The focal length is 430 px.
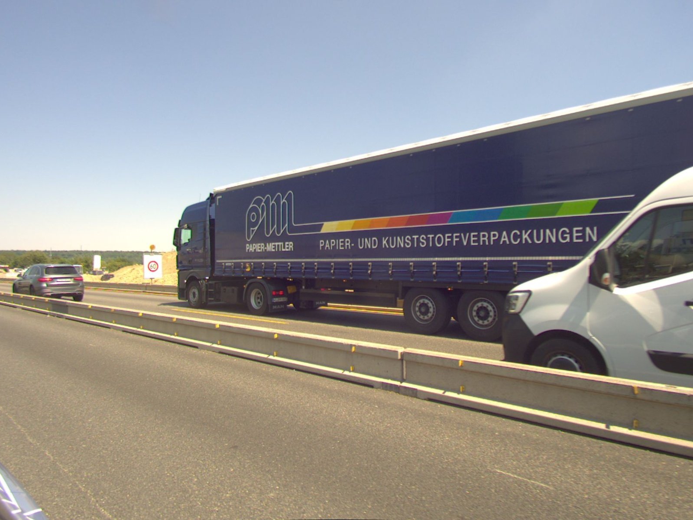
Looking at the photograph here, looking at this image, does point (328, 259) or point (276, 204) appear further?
point (276, 204)

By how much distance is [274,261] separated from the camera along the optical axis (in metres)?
12.3

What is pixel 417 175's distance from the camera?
9.18 metres

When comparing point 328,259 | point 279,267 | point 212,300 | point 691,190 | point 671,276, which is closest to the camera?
point 691,190

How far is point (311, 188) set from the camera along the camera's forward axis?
37.2 ft

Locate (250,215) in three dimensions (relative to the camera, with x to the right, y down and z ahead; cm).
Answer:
(-289, -131, 1299)

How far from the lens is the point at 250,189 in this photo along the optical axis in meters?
13.0

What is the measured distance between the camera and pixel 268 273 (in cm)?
1248

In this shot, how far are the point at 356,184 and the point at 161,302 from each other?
12352mm

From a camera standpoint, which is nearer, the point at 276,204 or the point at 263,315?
the point at 276,204

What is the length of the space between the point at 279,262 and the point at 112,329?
4417mm

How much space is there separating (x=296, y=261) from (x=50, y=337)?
579 centimetres

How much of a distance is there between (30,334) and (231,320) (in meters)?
4.54

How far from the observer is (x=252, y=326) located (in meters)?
10.7

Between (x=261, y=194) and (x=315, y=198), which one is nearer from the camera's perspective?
(x=315, y=198)

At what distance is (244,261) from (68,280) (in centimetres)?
894

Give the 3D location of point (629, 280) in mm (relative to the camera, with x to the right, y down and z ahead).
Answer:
(2841, 199, 4393)

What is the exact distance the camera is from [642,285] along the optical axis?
4174 mm

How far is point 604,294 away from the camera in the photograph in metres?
4.65

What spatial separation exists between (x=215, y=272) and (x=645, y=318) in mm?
12433

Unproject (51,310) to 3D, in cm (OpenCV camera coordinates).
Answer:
(-926, 155, 1343)

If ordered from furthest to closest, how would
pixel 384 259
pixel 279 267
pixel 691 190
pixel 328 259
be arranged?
pixel 279 267 → pixel 328 259 → pixel 384 259 → pixel 691 190

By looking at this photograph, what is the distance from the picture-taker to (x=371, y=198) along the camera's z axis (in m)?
9.98
